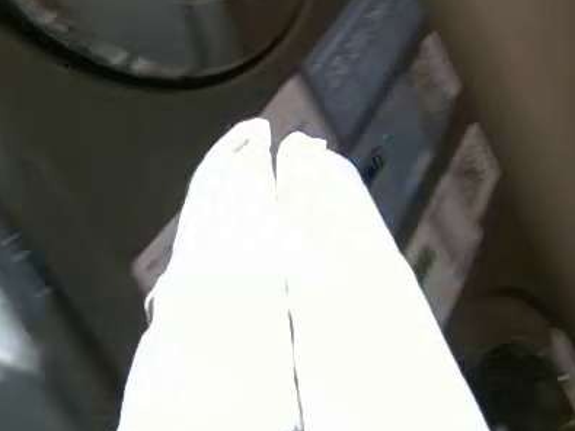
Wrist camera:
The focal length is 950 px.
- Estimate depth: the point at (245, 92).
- The distance from the camera to the point at (245, 92) is 0.859 metres.
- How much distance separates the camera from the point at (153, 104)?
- The point at (153, 104) appears at a camera distance of 0.771 metres.
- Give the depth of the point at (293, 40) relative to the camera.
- The point at (293, 40) lies at roughly 0.922 metres from the camera.
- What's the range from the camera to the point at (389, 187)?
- The point at (389, 187) has a depth from the camera of 1.011 metres.
